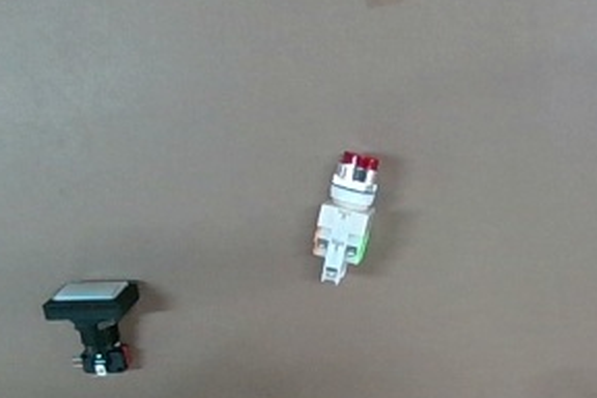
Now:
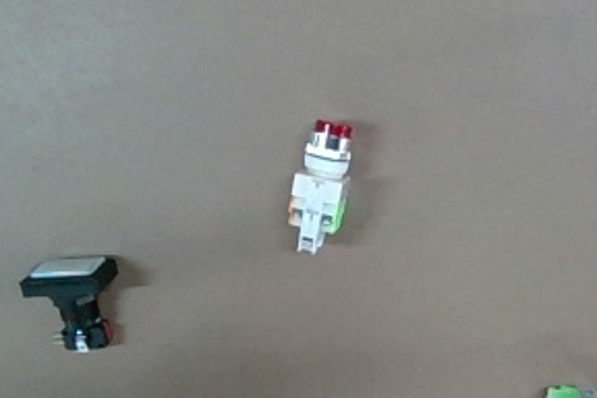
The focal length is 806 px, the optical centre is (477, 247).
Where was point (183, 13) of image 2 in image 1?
[215, 43]
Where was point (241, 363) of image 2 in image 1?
[259, 391]
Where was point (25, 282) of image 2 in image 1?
[48, 305]
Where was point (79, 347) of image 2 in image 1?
[98, 370]
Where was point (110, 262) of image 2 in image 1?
[133, 286]
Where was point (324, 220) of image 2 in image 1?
[348, 251]
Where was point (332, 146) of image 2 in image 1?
[359, 177]
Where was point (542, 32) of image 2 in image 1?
[568, 71]
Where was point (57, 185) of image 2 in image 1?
[83, 209]
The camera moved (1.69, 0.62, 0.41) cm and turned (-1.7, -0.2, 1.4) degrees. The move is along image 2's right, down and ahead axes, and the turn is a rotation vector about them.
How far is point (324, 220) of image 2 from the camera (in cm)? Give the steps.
Match in image 1: (348, 251)
Lens distortion: small
Corrected for the turn = (348, 251) rotated by (1.7, 0.2, -1.4) degrees = (351, 230)
Shift in x = 351 - 324 = 27 px
Pixels from centre = 351 - 477 = -126 px
Depth = (focal length * move right - pixels from centre * move ahead) / shift = (806 * 1.69 - (-126) * 0.41) / 27 = (1362.14 - (-51.66)) / 27 = 1413.8 / 27 = 52.4 cm
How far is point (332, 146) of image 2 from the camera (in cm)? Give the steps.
Match in image 1: (359, 177)
Lens distortion: small
Corrected for the turn = (359, 177) rotated by (1.7, 0.2, -1.4) degrees = (360, 156)
Shift in x = 360 - 332 = 28 px
Pixels from centre = 360 - 477 = -117 px
Depth = (focal length * move right - pixels from centre * move ahead) / shift = (806 * 1.69 - (-117) * 0.41) / 28 = (1362.14 - (-47.97)) / 28 = 1410.11 / 28 = 50.4 cm
